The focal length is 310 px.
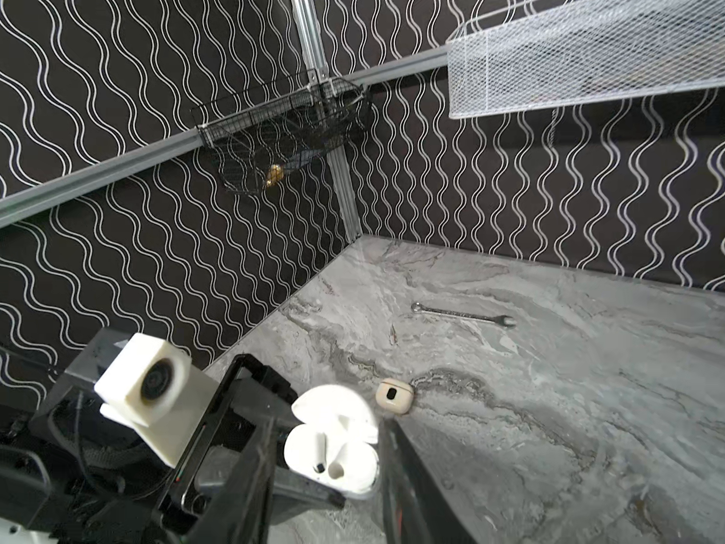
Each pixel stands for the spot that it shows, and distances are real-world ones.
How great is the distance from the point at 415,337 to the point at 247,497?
1.720ft

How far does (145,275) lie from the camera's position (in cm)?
53.0

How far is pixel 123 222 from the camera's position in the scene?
48.4cm

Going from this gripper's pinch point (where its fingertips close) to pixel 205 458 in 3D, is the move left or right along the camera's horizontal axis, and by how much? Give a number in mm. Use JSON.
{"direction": "left", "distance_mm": 78}

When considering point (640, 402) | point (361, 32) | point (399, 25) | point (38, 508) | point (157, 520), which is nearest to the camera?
point (157, 520)

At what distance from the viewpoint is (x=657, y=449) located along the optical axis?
0.381 m

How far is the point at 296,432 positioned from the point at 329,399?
2.5cm

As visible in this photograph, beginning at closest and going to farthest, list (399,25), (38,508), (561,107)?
1. (38,508)
2. (561,107)
3. (399,25)

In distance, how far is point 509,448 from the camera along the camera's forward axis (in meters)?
0.403

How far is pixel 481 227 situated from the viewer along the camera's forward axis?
747 mm

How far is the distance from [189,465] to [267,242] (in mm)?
614

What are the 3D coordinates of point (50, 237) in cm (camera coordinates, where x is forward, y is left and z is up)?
(41.1, 48.1, 5.0)

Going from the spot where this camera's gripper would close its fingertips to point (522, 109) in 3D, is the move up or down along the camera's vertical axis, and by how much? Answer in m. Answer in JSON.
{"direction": "up", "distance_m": 0.268}

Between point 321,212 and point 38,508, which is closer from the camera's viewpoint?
point 38,508

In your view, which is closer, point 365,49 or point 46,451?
point 46,451

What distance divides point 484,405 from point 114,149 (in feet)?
2.243

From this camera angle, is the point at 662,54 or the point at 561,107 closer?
the point at 662,54

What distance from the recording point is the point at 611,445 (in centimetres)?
39.0

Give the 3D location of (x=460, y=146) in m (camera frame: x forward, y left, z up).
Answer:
(0.681, -0.206, 0.256)

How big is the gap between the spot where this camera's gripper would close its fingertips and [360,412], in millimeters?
60

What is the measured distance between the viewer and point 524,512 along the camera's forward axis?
0.351m

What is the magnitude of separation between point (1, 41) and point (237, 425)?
1.853ft

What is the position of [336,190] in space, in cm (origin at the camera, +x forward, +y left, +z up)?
(90.7, 8.5, 23.1)

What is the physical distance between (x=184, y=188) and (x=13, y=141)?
23.7 centimetres

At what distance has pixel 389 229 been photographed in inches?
36.19

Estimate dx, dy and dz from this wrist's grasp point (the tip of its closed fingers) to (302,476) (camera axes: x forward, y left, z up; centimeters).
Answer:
(5.5, 1.8, -4.6)

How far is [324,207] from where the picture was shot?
2.883ft
